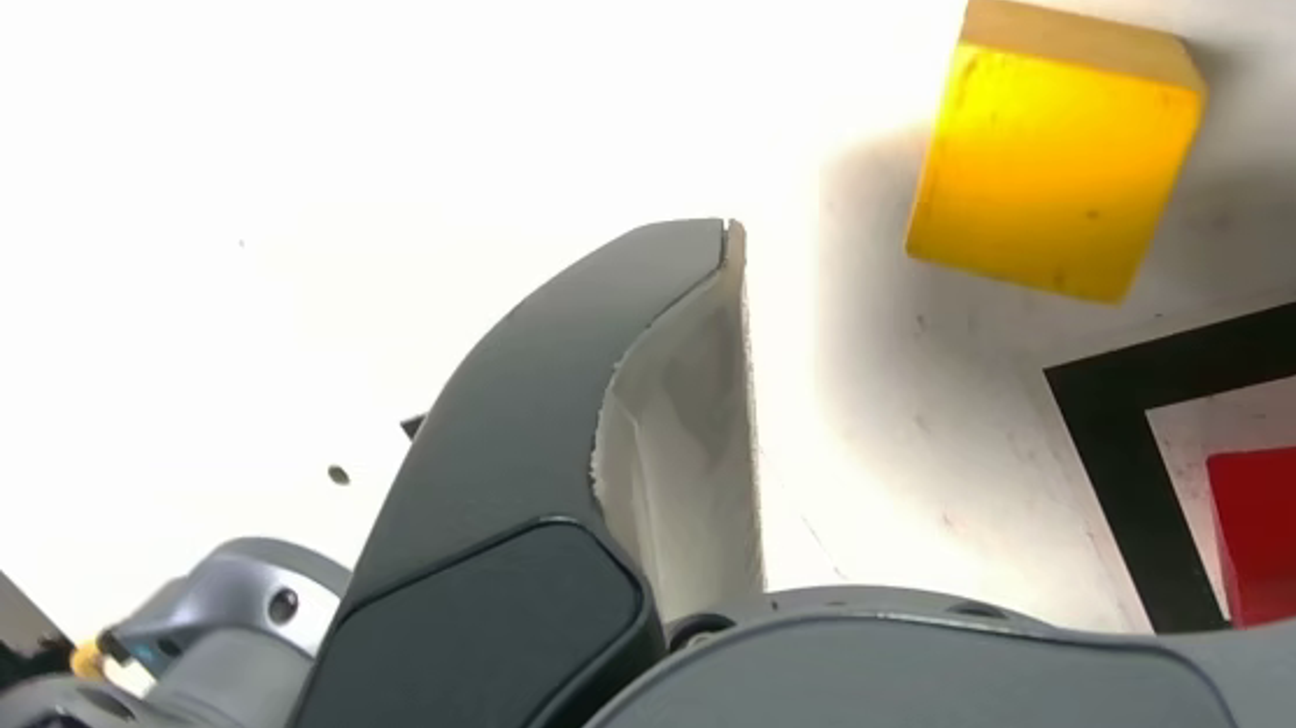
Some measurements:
[request] Now determine: the yellow cube at (1052,143) or the red cube at (1290,524), which is farther from the camera?
[reply] The red cube.
[request] Please determine how far apart the red cube at (1290,524) and the yellow cube at (1052,143) are. Use inches. Spell it out.
[reply] Four inches.
[request] Is the yellow cube at (1052,143) more than 2.8 inches wide, edge to edge? (Y/N)
[reply] N.
